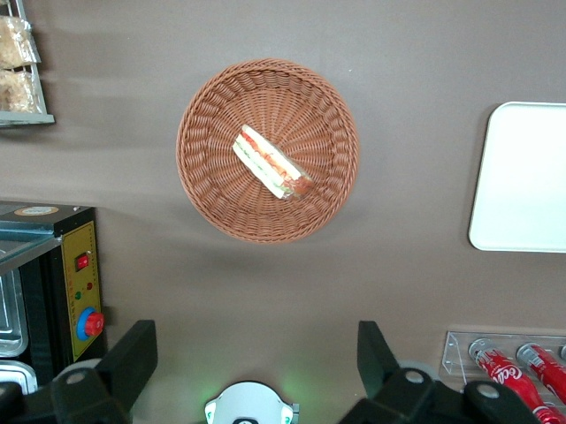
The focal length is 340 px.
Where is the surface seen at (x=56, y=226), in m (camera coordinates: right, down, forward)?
(-0.356, 0.016, 0.529)

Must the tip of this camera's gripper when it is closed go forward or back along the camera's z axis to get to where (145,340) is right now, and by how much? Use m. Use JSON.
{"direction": "back", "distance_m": 0.026}

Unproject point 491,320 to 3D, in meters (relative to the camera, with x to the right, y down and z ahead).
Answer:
(0.415, 0.209, 0.686)

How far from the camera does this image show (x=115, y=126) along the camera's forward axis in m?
0.595

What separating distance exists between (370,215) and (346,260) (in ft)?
0.320

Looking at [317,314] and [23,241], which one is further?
[317,314]

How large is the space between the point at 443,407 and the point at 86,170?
0.672 meters

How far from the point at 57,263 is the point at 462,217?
2.284 ft

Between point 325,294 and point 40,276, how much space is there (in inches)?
18.83

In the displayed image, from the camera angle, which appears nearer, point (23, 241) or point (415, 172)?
point (23, 241)

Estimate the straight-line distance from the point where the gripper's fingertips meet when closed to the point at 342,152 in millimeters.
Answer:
450

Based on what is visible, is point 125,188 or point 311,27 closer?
point 311,27

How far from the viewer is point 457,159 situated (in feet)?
1.985

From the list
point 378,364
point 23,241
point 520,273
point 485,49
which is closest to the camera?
point 378,364

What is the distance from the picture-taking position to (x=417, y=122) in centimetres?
58.9

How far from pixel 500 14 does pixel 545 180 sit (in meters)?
0.294

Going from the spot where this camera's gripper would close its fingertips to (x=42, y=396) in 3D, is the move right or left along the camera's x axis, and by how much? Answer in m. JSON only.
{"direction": "left", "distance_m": 0.061}

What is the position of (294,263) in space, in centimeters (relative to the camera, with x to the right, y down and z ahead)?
(1.6, 9.0, 65.8)

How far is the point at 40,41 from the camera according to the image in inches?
22.09

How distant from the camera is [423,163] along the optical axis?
0.608m

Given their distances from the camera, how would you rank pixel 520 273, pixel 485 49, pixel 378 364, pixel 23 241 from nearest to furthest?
pixel 378 364, pixel 23 241, pixel 485 49, pixel 520 273

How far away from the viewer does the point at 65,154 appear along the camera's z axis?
1.996ft

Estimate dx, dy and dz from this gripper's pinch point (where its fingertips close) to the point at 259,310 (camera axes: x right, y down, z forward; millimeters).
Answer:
(-40, 135, 521)

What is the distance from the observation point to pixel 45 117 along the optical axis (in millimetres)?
572

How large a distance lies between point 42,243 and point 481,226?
0.736 metres

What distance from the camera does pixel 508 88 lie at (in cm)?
57.4

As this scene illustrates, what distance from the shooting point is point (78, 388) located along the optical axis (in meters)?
0.100
